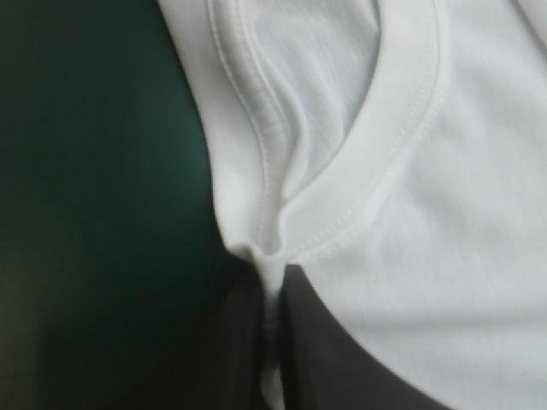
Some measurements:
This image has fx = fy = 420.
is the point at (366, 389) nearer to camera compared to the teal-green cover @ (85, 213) Yes
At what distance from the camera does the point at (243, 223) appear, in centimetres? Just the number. 12.4
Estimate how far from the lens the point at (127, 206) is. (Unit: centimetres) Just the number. 11.9
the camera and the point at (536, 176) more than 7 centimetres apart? Yes
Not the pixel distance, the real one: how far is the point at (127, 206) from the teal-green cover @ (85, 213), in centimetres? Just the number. 1.1
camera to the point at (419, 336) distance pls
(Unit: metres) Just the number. 0.133
